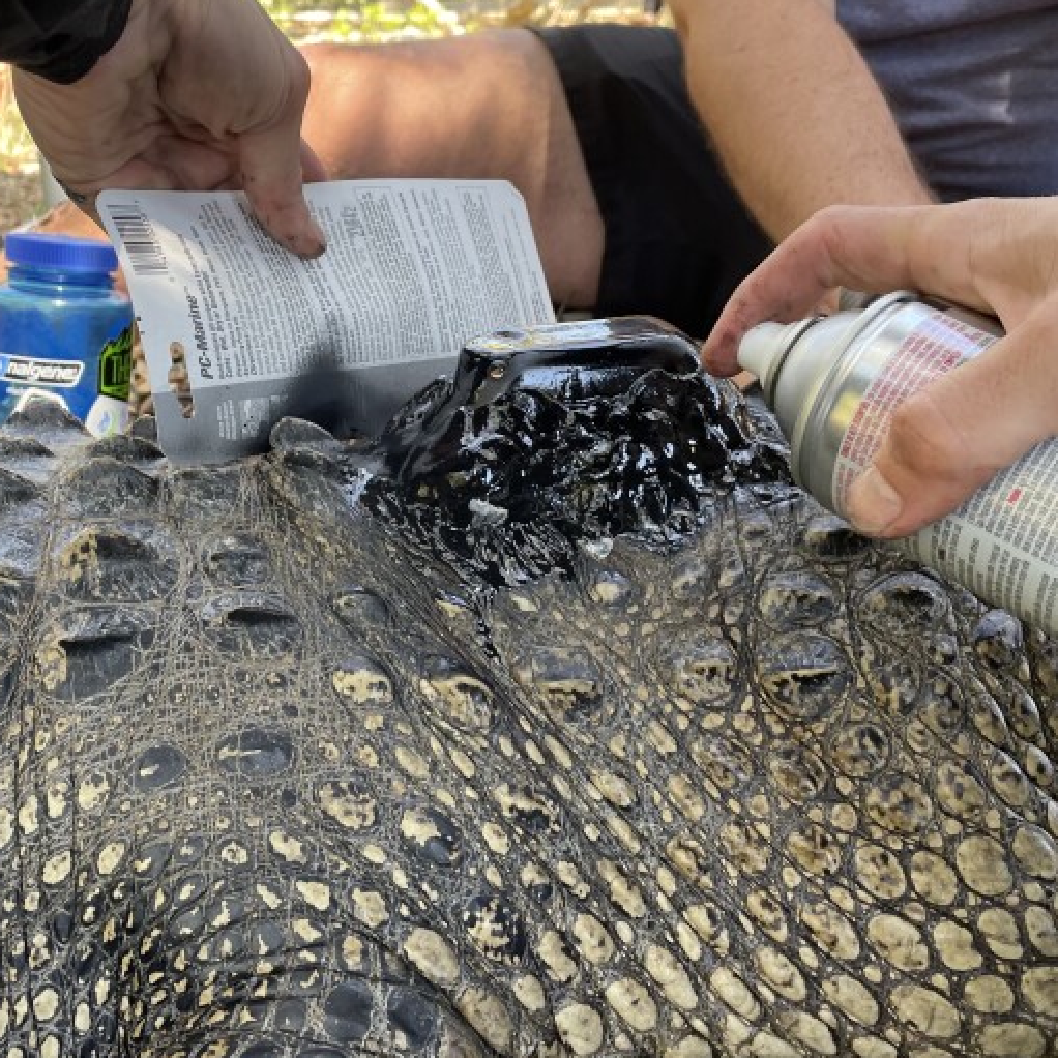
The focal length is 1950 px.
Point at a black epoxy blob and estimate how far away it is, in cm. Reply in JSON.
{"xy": [566, 468], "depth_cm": 82.4}
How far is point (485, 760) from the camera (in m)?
0.787
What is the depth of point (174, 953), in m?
0.754
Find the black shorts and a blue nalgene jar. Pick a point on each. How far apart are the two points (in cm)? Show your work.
Black shorts: at (653, 179), depth ≈ 138.5 cm
Blue nalgene jar: at (56, 334), depth ≈ 118.6 cm
Gap in the image plane ≈ 40.6 cm
Depth gap = 138.5 − 118.6 = 19.9 cm
Total distance = √(gap in the image plane² + depth gap²) = √(40.6² + 19.9²) = 45.2 cm
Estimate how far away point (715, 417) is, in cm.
84.0
